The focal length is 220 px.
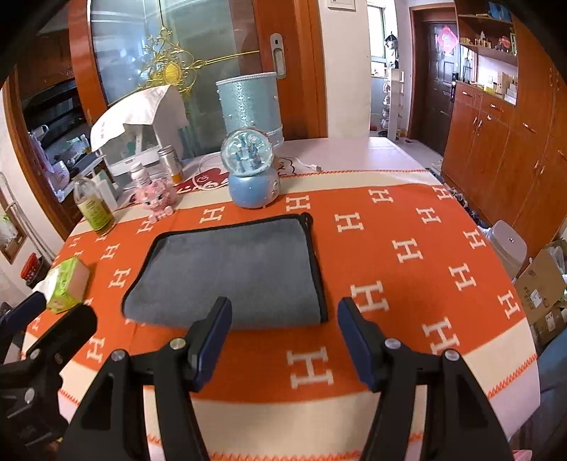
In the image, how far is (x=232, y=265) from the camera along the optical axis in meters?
0.316

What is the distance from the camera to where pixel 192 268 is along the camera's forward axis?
31.9 centimetres

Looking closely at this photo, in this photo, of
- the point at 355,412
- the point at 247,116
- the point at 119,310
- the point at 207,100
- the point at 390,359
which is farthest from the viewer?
the point at 207,100

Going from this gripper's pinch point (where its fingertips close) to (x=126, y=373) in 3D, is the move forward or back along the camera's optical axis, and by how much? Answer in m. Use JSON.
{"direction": "back", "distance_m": 0.077}

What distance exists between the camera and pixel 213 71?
514 mm

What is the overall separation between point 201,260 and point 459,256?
438 millimetres

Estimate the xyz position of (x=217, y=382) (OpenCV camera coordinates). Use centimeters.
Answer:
(-7.8, 16.2, 20.8)

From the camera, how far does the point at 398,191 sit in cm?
42.0

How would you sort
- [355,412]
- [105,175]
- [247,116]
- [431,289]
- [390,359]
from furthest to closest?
[105,175] → [247,116] → [431,289] → [355,412] → [390,359]

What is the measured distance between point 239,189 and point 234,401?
34.1cm

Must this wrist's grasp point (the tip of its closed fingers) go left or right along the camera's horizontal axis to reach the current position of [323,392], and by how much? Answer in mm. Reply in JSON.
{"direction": "right", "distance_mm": 41}

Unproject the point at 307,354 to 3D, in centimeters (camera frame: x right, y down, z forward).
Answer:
(2.7, 12.7, 22.5)

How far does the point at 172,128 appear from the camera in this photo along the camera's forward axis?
556mm

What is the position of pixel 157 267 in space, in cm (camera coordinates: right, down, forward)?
(-21.8, 4.0, 32.6)

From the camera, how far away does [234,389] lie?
202 millimetres

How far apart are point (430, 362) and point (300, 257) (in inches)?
9.76

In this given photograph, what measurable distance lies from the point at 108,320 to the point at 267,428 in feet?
1.018

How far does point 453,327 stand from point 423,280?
0.086 m

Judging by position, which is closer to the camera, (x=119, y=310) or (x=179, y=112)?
(x=119, y=310)

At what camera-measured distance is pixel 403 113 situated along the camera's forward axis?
2300mm

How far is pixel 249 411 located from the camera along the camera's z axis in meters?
0.183

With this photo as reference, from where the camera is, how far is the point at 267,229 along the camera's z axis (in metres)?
0.360

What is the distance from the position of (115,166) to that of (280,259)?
2.132 ft

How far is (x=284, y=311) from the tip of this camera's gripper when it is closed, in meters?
0.123

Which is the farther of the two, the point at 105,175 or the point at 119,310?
the point at 105,175

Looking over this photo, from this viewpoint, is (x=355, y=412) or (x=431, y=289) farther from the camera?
(x=431, y=289)

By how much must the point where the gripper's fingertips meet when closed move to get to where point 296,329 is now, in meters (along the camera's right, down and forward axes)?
(0.013, 0.068, 0.119)
